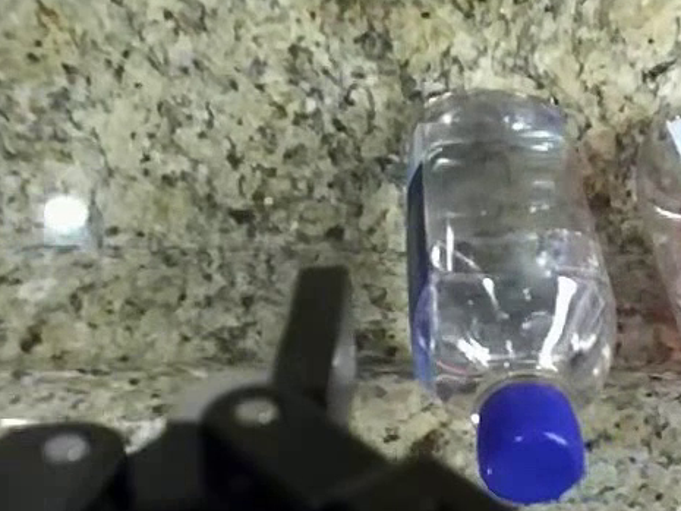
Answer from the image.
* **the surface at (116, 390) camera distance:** 390 millimetres.
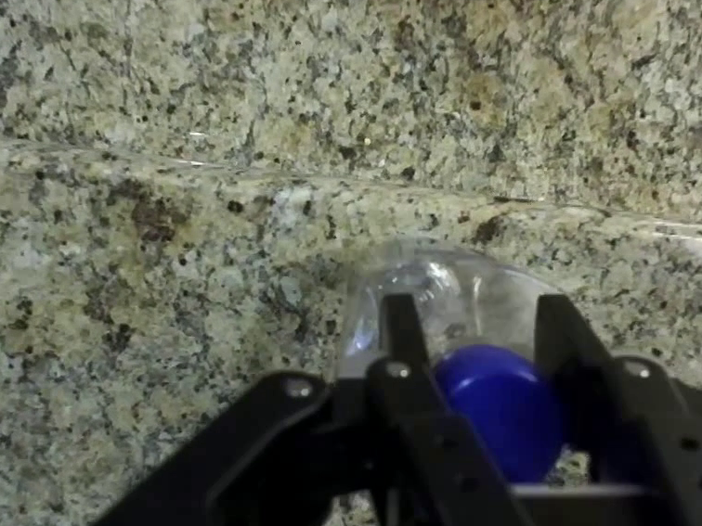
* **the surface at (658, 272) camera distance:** 319 millimetres.
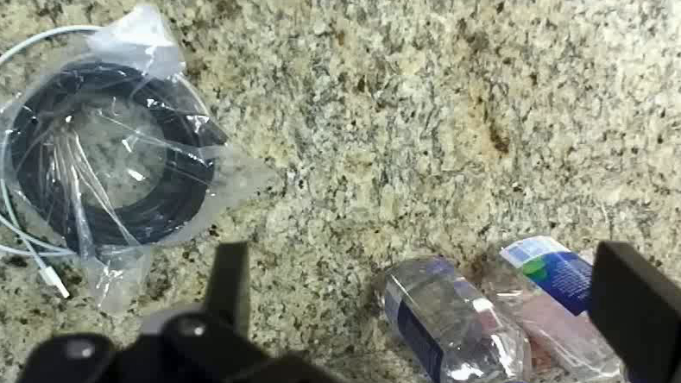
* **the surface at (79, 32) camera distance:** 397 millimetres.
